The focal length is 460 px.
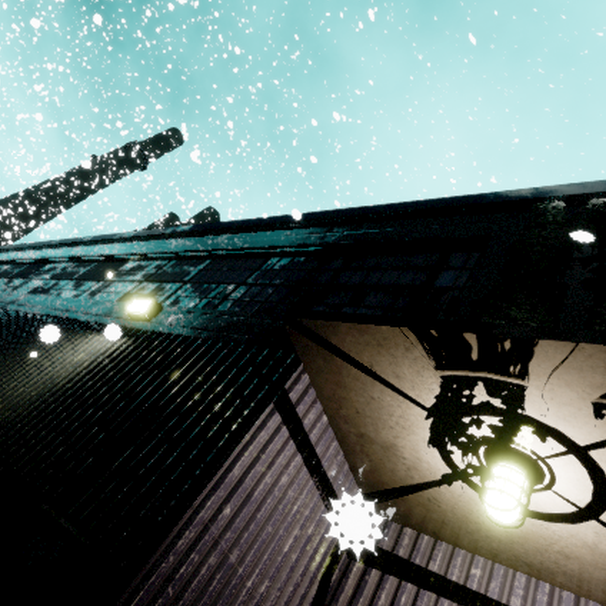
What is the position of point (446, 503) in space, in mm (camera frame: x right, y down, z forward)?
(1188, 1656, 4110)

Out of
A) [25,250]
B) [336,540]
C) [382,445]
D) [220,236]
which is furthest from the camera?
[25,250]

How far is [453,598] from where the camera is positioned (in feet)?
13.6

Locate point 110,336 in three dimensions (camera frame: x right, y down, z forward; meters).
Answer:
(-1.42, 0.24, 3.35)

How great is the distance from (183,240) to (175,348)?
3818 millimetres

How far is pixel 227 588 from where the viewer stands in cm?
347

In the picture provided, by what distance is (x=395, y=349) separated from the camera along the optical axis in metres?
3.29

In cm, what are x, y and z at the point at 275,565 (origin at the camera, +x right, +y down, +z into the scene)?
(-23, 205, 387)

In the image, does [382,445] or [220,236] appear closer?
[382,445]

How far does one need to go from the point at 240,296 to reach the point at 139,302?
1.40m

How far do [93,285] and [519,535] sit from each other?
769 centimetres

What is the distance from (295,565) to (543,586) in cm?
197

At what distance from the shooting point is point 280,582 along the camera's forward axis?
3933 mm

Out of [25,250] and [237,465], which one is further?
[25,250]

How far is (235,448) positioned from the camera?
3.47m

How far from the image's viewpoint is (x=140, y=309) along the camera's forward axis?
5.88 metres

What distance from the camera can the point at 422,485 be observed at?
414 centimetres

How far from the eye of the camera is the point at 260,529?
3.72 metres

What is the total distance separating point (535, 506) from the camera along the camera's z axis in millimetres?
3504

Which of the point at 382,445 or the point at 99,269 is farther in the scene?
the point at 99,269

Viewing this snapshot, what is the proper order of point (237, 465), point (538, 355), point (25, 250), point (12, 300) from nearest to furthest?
point (538, 355), point (237, 465), point (12, 300), point (25, 250)

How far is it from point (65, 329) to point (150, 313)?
1.79 m

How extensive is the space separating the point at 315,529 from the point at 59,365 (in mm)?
3701
